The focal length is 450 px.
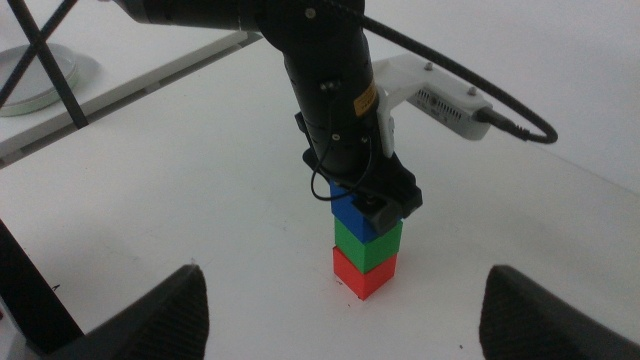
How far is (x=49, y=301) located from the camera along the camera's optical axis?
0.511 m

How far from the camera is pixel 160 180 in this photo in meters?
0.636

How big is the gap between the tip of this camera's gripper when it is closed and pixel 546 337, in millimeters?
49

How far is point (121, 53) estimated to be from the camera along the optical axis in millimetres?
861

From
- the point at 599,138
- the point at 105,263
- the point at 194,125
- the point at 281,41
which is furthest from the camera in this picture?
the point at 194,125

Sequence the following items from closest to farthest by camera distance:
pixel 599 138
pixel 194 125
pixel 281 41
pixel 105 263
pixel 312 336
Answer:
pixel 281 41 < pixel 312 336 < pixel 105 263 < pixel 599 138 < pixel 194 125

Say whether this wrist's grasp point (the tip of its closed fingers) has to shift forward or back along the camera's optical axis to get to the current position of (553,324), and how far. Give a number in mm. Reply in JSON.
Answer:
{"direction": "back", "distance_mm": 32}

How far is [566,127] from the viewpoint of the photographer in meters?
0.634

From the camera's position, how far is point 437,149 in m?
0.682

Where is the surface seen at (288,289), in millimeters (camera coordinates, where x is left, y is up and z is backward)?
(28, -122, -511)

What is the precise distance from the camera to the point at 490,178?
64.0 centimetres

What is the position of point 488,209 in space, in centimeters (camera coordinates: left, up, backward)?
(-23.2, -3.6, -60.0)

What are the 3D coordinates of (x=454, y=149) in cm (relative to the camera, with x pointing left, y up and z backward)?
(-21.3, 4.9, -68.2)

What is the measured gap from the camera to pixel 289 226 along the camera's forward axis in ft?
1.885

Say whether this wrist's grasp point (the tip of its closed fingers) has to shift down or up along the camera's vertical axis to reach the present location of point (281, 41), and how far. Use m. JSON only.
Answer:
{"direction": "up", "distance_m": 0.109}

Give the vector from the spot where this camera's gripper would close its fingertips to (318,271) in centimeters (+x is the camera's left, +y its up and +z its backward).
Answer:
(0.1, -7.2, -40.8)

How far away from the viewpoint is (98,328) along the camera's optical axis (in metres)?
0.084

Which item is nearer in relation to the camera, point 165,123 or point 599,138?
point 599,138

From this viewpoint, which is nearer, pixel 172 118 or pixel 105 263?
pixel 105 263

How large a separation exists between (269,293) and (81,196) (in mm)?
308

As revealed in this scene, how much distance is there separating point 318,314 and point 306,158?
19.3cm

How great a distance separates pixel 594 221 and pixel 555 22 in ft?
0.855

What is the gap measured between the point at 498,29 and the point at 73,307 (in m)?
0.643

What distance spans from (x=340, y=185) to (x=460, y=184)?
1.042 feet

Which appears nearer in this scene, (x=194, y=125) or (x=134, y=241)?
(x=134, y=241)

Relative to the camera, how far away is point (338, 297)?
1.652 ft

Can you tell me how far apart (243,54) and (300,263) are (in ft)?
1.612
